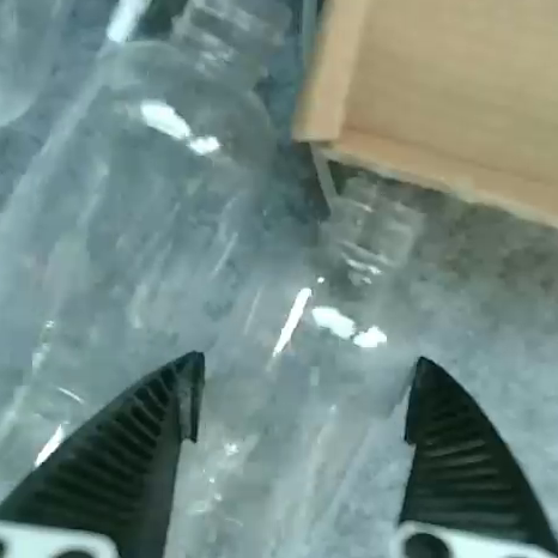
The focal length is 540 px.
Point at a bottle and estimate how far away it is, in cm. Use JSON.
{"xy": [129, 241], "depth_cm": 13.2}
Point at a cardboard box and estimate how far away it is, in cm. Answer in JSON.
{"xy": [480, 91], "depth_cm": 11.5}
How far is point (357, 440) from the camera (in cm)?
15.0
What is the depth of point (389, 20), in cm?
11.1
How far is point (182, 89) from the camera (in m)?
0.120
